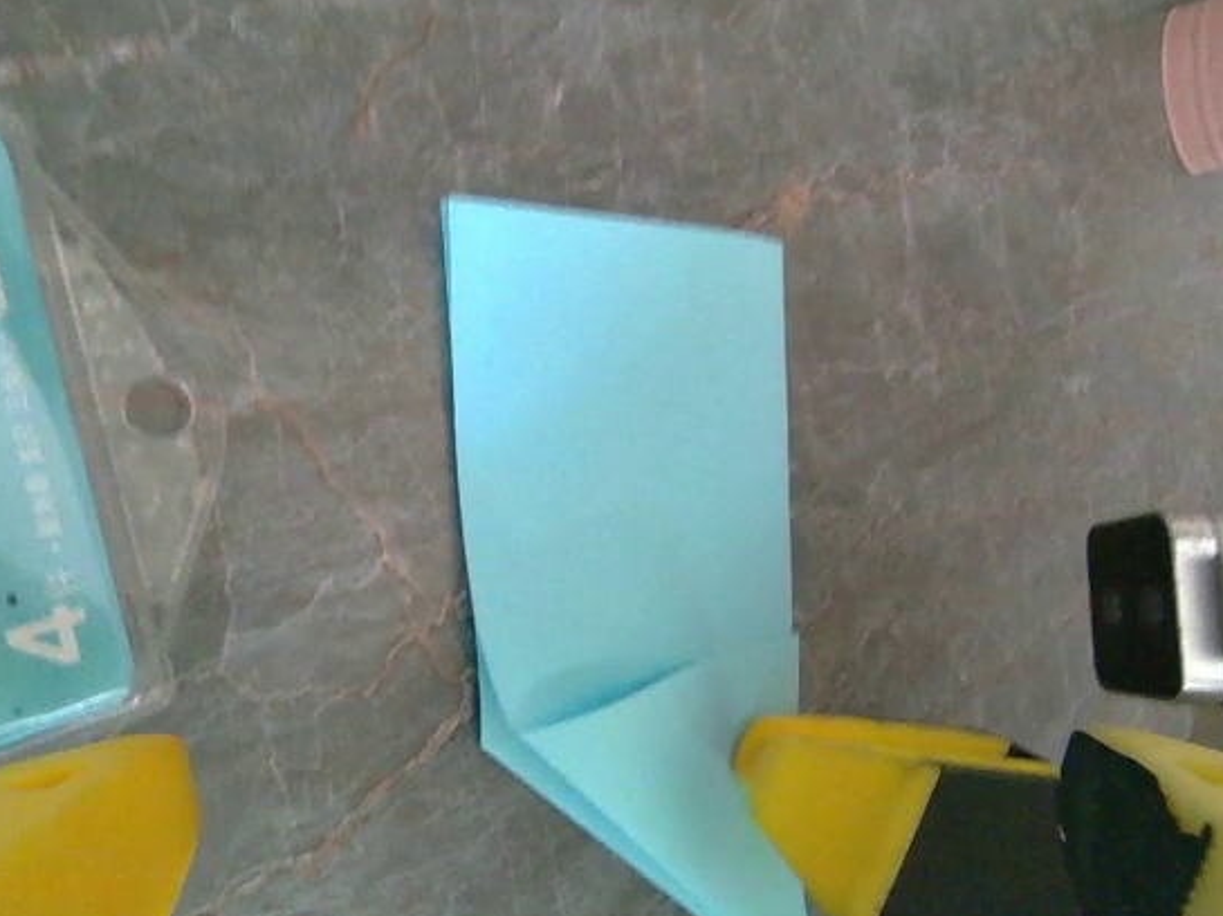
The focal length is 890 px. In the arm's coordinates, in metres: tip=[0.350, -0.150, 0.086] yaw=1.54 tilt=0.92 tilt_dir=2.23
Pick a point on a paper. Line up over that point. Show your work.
Paper: pixel (615, 344)
Where the gripper would land: (316, 688)
Error right in the image ≈ 0.063 m
Error up in the image ≈ 0.064 m
Image right, in the arm's axes = (cos(yaw), sin(yaw)) = (cos(1.54), sin(1.54)) = (0.031, 1.000)
Image up, in the arm's axes = (-sin(yaw), cos(yaw)) = (-1.000, 0.031)
Move = error right × image right + error up × image up = 0.063 × (0.031, 1.000) + 0.064 × (-1.000, 0.031) = (-0.062, 0.065) m
Target = tip + move = (0.350, -0.150) + (-0.062, 0.065) = (0.288, -0.085) m
Length of the move = √((-0.062)² + 0.065²) = 0.090 m
Lined up before moving (within 0.02 m)? 0.090 ≥ 0.02, so no
